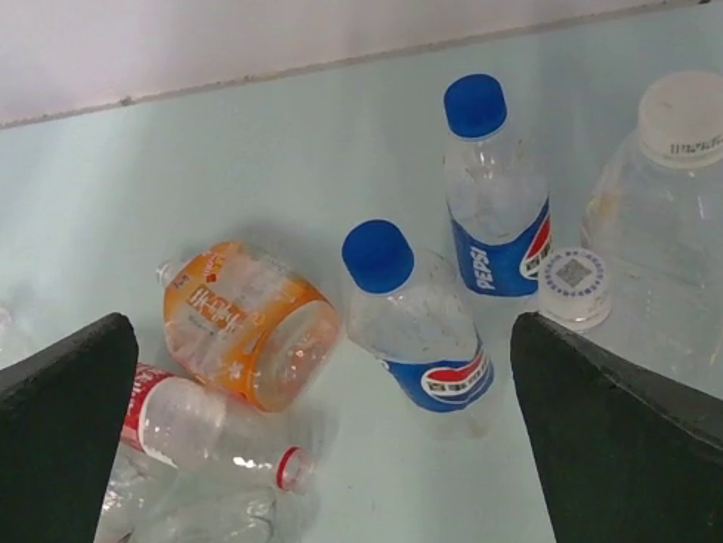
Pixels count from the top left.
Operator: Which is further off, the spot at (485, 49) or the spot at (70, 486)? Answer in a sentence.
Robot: That would be the spot at (485, 49).
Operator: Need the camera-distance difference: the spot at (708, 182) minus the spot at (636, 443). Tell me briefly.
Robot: 7.7 inches, approximately.
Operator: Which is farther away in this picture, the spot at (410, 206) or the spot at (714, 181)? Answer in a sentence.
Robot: The spot at (410, 206) is the farther one.
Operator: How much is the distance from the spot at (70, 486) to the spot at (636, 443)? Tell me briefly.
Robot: Just about 3.7 inches.
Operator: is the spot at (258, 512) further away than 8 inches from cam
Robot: yep
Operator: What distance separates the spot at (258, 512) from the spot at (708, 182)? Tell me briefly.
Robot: Somewhere around 14.5 inches.
